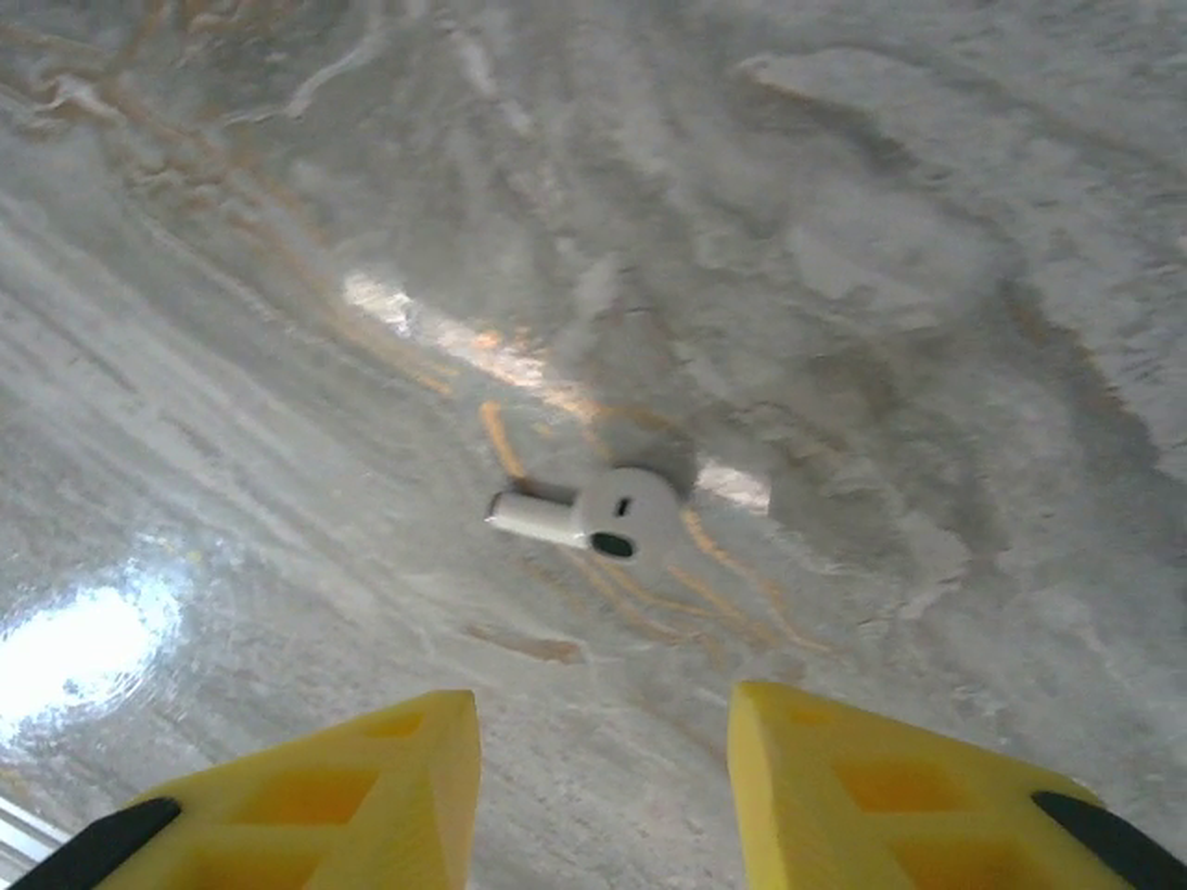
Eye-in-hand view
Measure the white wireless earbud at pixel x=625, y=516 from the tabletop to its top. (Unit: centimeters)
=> Approximately 1.6 cm
